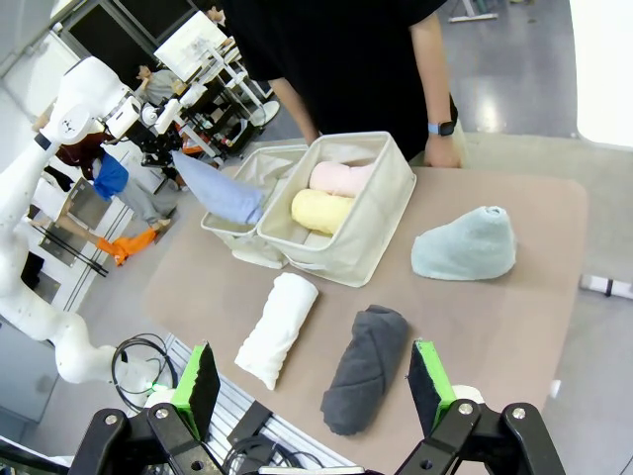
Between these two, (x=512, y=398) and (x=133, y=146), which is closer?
(x=512, y=398)

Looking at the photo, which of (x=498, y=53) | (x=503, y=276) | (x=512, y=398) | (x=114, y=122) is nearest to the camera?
(x=512, y=398)

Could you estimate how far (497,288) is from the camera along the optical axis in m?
0.533

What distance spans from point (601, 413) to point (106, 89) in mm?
1711

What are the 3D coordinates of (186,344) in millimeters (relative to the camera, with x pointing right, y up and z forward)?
(-341, -258, 875)

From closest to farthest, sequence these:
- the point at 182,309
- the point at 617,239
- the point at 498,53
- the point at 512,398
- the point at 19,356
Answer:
the point at 512,398 → the point at 182,309 → the point at 617,239 → the point at 498,53 → the point at 19,356

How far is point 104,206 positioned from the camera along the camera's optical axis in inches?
151.64

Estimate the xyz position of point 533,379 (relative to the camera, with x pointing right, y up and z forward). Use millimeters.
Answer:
(313, -192, 428)

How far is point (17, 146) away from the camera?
2.822 m

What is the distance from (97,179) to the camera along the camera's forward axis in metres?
2.800

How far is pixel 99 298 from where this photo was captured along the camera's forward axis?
11.478ft

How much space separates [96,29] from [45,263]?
2.809 meters

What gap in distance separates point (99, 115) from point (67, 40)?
391.5 cm

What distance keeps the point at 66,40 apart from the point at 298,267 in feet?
13.846

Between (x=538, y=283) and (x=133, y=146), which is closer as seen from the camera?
(x=538, y=283)

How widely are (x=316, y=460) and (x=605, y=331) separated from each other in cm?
116.0

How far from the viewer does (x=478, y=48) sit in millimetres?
2362

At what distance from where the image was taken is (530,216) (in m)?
0.561

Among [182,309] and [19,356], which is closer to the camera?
[182,309]

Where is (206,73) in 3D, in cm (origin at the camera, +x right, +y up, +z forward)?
(-104.0, 161.9, 300.4)

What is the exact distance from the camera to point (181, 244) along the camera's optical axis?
1162mm

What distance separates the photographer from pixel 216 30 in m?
2.950

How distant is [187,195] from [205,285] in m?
2.821
